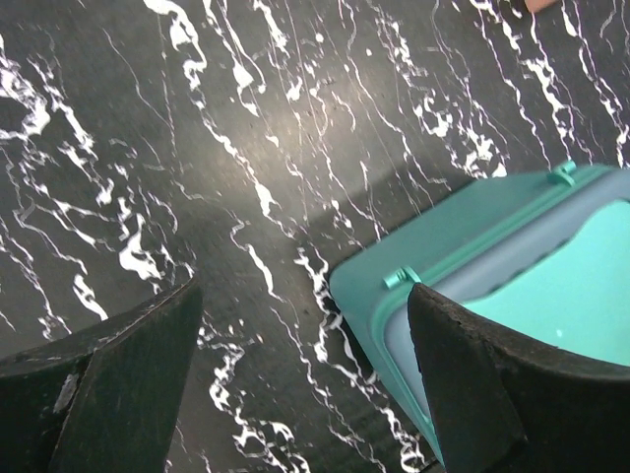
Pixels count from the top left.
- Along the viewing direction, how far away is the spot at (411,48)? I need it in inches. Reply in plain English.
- Along the camera's viewing axis, the spot at (411,48) is 14.6 inches out.
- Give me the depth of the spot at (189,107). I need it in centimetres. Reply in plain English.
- In this image, the depth of the spot at (189,107) is roughly 33.6 centimetres.
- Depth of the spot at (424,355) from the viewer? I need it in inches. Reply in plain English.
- Relative to the camera, the spot at (424,355) sits at a depth of 5.0 inches.
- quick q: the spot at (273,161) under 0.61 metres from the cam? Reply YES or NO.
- YES.
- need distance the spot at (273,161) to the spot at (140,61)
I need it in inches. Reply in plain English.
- The spot at (273,161) and the spot at (140,61) sit about 5.5 inches from each other.
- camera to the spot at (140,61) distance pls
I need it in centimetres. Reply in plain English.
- In this image, the depth of the spot at (140,61) is roughly 32.4 centimetres.
